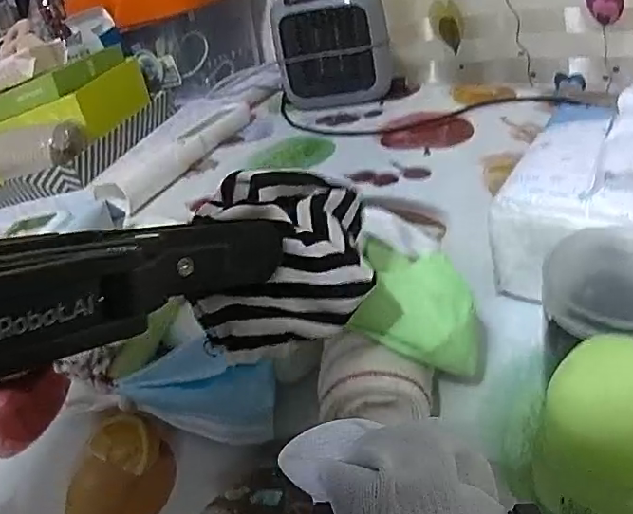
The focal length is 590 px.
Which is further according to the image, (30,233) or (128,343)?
(30,233)

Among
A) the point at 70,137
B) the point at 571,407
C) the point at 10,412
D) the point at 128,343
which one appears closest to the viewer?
the point at 571,407

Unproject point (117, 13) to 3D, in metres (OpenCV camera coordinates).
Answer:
(-0.303, -0.368, 0.781)

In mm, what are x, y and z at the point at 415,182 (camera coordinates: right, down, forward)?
(73, -57, 436)

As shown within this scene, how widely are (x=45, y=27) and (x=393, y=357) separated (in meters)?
1.008

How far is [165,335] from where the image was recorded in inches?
12.71

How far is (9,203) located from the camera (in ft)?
2.274

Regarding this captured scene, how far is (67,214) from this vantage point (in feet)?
1.349

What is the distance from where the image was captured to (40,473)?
278 mm

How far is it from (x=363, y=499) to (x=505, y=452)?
0.141m

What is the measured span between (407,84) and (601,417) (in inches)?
22.06

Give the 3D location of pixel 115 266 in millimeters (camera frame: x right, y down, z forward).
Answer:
(-39, 1, 110)

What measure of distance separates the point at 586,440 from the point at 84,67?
2.481 feet

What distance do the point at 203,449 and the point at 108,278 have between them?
0.176m

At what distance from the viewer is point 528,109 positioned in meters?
0.528

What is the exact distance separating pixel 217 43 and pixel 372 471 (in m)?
0.851

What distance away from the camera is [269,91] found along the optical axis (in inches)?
32.55

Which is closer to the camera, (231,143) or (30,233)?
(30,233)

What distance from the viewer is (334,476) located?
0.108 m

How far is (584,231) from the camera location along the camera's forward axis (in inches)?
9.13

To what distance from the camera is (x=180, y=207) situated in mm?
502

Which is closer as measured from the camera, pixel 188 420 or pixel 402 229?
pixel 188 420

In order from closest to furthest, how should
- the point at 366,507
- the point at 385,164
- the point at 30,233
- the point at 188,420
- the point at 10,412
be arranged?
the point at 366,507 → the point at 188,420 → the point at 10,412 → the point at 30,233 → the point at 385,164
